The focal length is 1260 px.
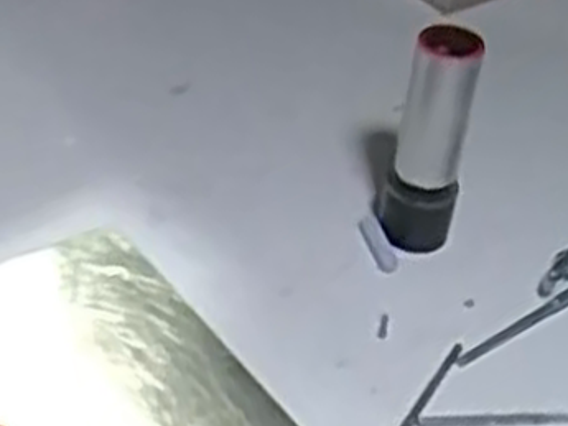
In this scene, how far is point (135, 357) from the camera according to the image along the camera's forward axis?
294 mm

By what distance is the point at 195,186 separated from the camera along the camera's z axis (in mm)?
346

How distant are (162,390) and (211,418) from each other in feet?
0.044

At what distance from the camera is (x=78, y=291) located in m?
0.312

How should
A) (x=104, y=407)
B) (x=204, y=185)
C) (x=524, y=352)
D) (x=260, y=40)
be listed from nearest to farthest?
(x=104, y=407), (x=524, y=352), (x=204, y=185), (x=260, y=40)

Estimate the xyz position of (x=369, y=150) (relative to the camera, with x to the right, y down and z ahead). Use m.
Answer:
(0.025, -0.018, 0.368)

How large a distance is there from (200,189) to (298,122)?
0.043m

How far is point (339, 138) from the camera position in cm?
36.9

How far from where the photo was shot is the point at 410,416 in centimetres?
28.7

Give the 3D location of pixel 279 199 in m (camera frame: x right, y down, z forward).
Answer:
(-0.001, -0.004, 0.342)

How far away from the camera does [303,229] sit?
1.094 feet

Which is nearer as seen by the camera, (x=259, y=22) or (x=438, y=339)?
(x=438, y=339)

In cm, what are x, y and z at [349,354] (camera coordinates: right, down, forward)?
(1.6, 3.4, 29.9)

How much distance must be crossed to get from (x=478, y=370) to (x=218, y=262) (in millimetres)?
72

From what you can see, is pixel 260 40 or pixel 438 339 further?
pixel 260 40

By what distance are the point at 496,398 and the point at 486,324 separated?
0.079ft

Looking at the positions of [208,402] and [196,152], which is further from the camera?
[196,152]

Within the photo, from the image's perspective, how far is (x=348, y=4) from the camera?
0.427 metres

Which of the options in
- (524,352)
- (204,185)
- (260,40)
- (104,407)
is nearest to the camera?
(104,407)

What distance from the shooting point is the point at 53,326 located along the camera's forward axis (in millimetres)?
300

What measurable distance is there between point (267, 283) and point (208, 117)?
0.073m

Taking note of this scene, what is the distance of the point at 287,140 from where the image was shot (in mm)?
363

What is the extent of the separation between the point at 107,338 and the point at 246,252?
47 millimetres
